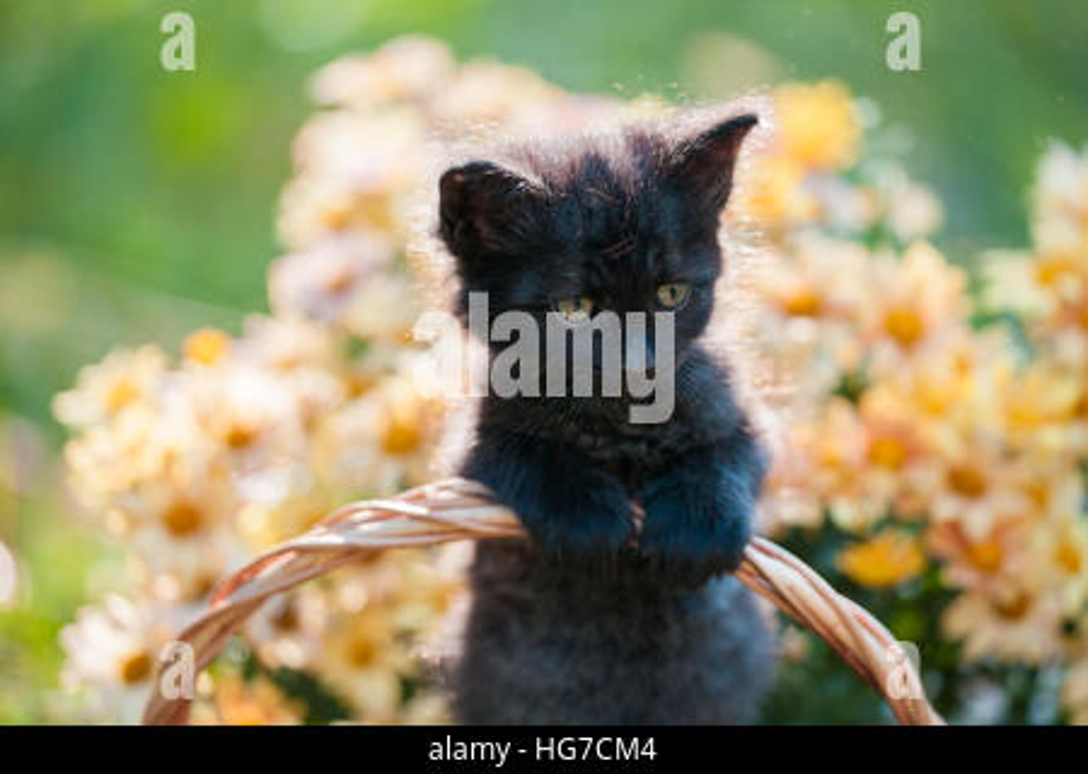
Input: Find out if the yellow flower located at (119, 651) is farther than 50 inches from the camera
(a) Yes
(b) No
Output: b
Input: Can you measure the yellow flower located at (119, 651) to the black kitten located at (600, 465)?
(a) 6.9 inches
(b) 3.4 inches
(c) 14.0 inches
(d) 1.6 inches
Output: a
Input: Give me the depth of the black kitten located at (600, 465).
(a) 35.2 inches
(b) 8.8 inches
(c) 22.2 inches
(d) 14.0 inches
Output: c
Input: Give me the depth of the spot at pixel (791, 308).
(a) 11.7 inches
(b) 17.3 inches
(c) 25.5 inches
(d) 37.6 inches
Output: c
